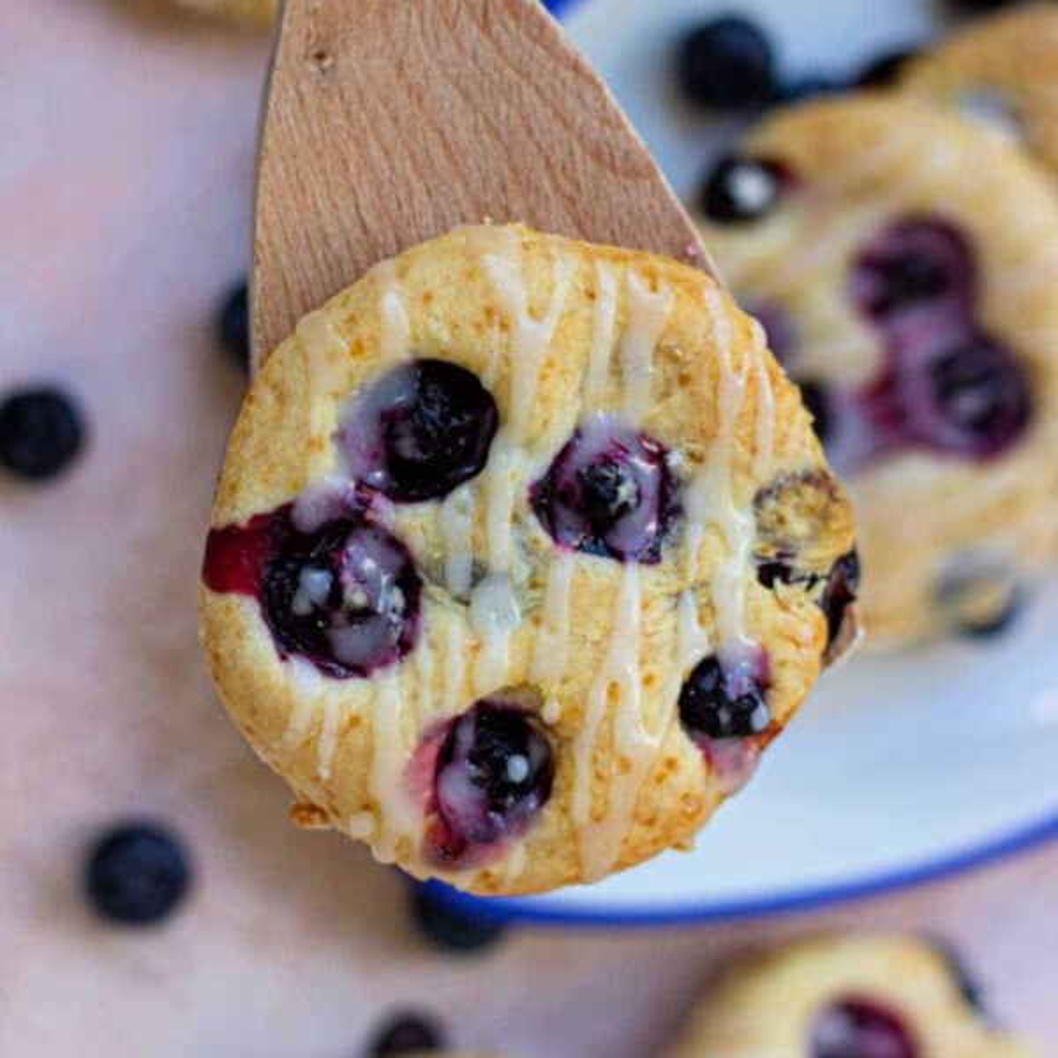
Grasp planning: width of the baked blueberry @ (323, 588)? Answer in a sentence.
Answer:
That'd be about 17 mm.
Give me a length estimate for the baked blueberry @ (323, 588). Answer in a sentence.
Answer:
My estimate is 24 mm.
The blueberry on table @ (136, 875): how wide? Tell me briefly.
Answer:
About 14 mm across.
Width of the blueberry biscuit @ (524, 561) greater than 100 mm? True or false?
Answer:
false
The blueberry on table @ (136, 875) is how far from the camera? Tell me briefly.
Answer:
Roughly 378 mm from the viewpoint.
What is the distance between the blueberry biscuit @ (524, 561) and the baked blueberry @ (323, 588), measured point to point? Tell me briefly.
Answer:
Straight line: 23 mm.
